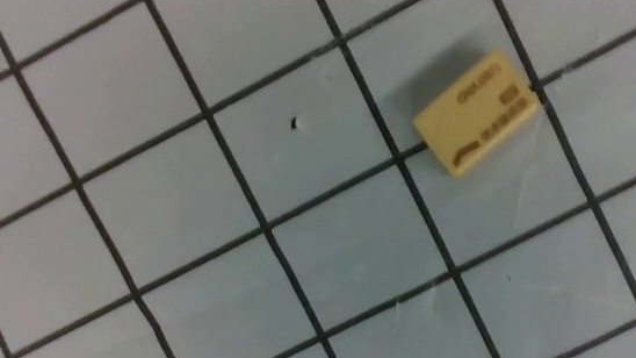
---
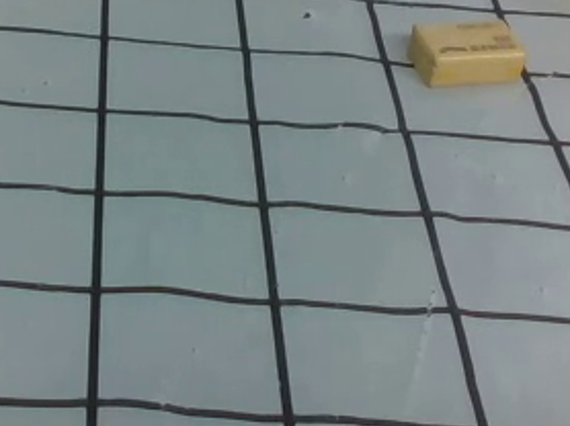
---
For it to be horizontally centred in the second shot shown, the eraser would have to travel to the left.
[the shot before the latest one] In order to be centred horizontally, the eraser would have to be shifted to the left.
